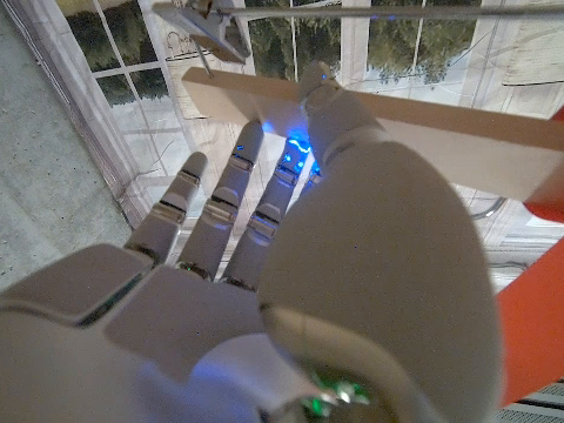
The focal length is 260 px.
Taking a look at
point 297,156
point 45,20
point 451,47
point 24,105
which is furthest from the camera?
point 24,105

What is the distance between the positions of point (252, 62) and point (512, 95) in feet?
1.417

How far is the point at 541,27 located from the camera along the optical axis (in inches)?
16.08

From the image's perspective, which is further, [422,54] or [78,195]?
[78,195]

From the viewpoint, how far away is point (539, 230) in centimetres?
59.5

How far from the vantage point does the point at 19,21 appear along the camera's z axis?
1.600 feet

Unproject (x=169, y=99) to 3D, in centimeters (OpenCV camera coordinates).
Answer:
(-24.0, -21.9, 54.3)

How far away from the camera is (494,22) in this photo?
1.351ft

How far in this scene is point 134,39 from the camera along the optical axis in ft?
1.596

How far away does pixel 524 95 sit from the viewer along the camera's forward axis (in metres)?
0.456

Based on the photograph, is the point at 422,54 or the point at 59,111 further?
the point at 59,111

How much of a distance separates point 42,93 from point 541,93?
0.990m

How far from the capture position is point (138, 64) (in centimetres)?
51.2

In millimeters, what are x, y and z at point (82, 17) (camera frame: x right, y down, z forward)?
(-376, -338, 473)

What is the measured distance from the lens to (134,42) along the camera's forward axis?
489mm

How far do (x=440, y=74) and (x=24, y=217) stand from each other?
868 mm

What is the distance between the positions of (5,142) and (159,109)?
12.82 inches

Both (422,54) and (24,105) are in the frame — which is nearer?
(422,54)

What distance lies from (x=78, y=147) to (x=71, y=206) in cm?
15.1

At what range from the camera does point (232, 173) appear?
0.137 m

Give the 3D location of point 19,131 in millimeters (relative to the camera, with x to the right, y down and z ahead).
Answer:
(-582, -165, 536)

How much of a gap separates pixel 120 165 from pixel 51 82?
8.33 inches

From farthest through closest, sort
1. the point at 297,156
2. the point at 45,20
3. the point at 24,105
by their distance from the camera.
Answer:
the point at 24,105 > the point at 45,20 > the point at 297,156
